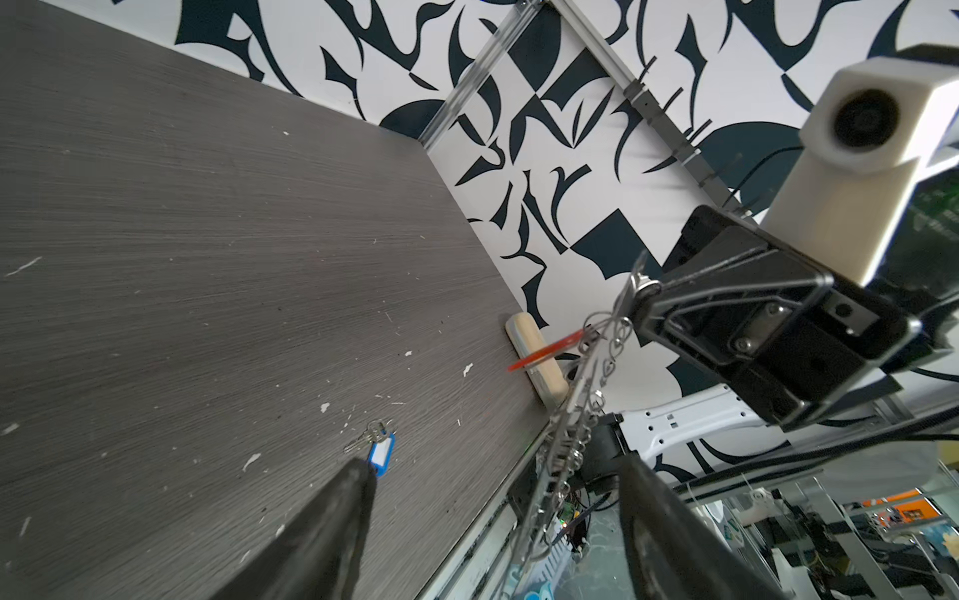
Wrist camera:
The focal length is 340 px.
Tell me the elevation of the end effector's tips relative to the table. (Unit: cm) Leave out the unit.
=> 27.6
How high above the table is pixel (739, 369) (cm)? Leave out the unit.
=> 33.4
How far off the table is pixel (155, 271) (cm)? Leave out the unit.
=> 0.0
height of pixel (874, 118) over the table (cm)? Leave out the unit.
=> 42.1
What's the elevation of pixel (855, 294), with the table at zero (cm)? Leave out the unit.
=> 38.9
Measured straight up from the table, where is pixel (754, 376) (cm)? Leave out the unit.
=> 33.7
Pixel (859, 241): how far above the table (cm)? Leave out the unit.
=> 40.2
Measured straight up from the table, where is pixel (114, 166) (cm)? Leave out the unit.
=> 0.0
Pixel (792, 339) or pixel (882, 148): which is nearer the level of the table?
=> pixel (792, 339)
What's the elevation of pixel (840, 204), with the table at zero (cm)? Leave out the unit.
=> 40.5
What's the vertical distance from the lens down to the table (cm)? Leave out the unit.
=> 34.9
